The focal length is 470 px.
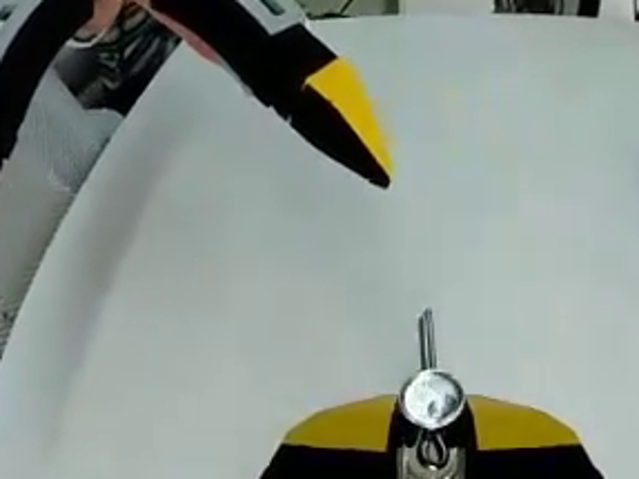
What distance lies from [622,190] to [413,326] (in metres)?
0.134

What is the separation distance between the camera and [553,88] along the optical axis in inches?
10.87

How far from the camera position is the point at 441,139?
0.252 m

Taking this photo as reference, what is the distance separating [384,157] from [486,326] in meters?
0.075

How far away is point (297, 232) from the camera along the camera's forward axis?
21.9cm

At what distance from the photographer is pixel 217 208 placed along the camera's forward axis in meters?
0.238

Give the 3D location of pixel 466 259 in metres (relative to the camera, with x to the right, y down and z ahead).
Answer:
(0.062, 0.009, 0.193)

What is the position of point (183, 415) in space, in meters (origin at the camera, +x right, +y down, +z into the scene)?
(-0.052, 0.066, 0.164)

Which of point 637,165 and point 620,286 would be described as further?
point 637,165

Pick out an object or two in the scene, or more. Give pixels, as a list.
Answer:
- cotter pin [424,337]

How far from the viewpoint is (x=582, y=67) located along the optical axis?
11.47 inches

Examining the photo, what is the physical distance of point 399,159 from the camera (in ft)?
0.804

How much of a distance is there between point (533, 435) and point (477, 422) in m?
0.013

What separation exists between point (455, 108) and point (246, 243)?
0.152 metres

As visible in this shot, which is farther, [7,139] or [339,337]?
[339,337]

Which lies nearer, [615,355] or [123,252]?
[615,355]

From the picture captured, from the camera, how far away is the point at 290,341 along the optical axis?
0.180 meters

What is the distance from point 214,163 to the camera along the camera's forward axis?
0.264 m
